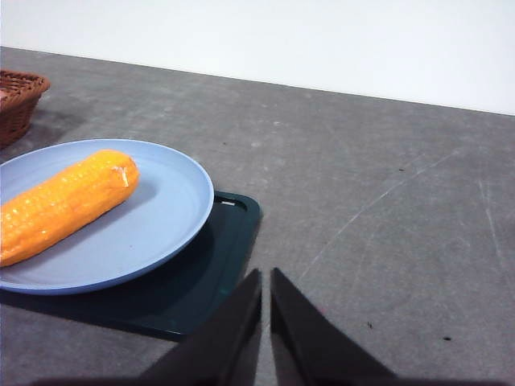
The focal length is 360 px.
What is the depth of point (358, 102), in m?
0.666
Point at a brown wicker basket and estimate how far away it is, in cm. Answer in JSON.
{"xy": [22, 88], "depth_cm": 40.1}
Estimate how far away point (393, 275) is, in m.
0.298
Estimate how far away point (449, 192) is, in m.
0.419
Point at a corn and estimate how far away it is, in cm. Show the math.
Location: (43, 215)
Opposite edges: (47, 180), (76, 230)
Size in the image = √((76 − 47)² + (230 − 180)²) = 58 px
Real size ≈ 4.4 cm
Depth = focal length × real size ÷ size in the image = 360 × 4.4 ÷ 58 = 27.3 cm
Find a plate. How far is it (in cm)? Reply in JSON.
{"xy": [146, 231], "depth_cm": 30.8}
